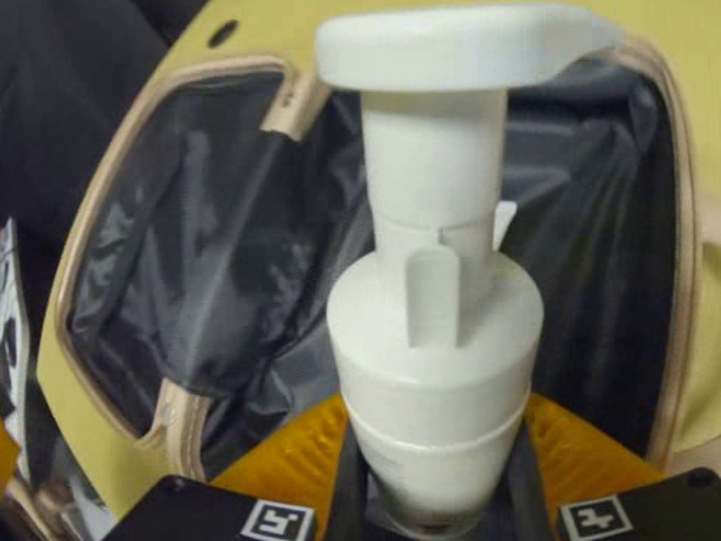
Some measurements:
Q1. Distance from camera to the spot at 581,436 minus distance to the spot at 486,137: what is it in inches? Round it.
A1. Depth-wise, the spot at 581,436 exceeds the spot at 486,137 by 2 inches.

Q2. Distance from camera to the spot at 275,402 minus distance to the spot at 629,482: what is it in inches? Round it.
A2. Depth-wise, the spot at 275,402 exceeds the spot at 629,482 by 7 inches.

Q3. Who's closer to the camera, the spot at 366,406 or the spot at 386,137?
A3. Checking the spot at 366,406 against the spot at 386,137, the one with less depth is the spot at 386,137.

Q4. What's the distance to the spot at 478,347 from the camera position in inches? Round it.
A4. The spot at 478,347 has a depth from the camera of 3 inches.

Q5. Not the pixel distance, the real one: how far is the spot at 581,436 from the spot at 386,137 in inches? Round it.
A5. The vector from the spot at 581,436 to the spot at 386,137 has a length of 4 inches.

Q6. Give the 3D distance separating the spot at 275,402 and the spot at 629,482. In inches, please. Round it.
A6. The spot at 275,402 and the spot at 629,482 are 8 inches apart.

